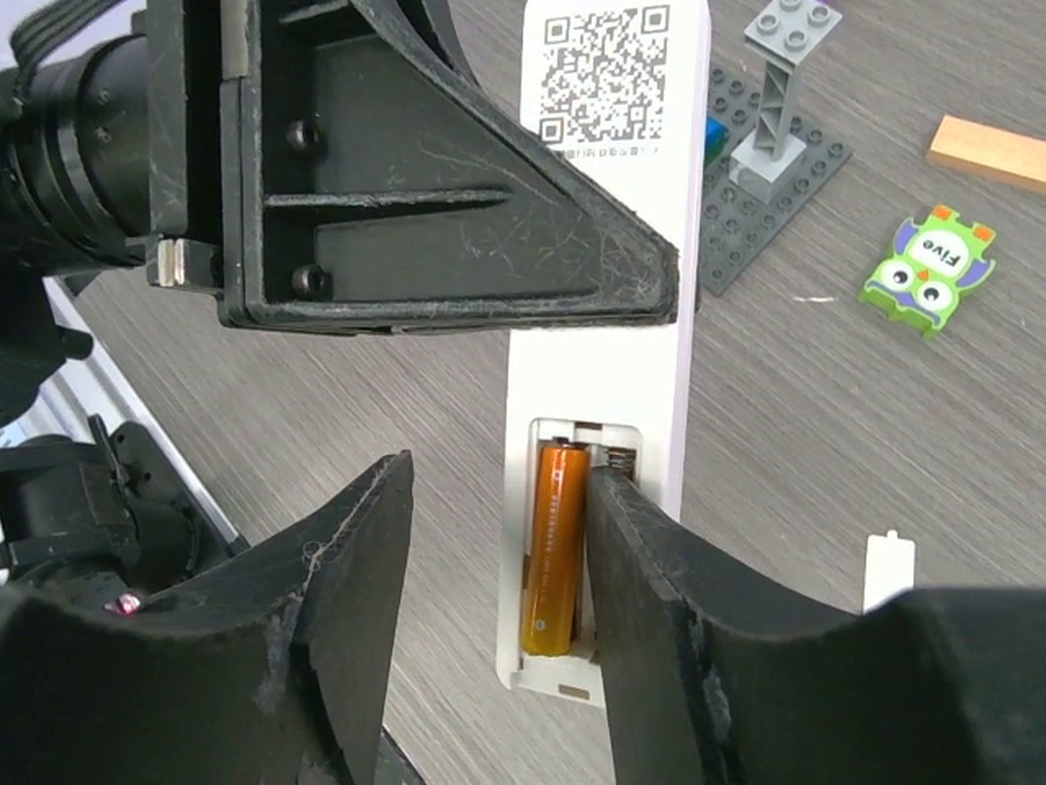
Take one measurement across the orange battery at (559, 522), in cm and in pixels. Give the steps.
True span ≈ 4.3 cm
Endpoints: (545, 654), (568, 443)
Apparent span = sqrt((568 - 545)^2 + (654 - 443)^2) = 212 px
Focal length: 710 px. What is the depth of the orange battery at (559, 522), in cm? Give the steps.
Distance = focal length * true span / apparent span = 710 * 4.3 / 212 = 14.4 cm
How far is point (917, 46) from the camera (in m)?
0.461
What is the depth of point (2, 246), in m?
0.196
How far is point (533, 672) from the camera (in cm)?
15.1
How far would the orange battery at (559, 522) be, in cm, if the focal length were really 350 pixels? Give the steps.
Distance = focal length * true span / apparent span = 350 * 4.3 / 212 = 7.1 cm
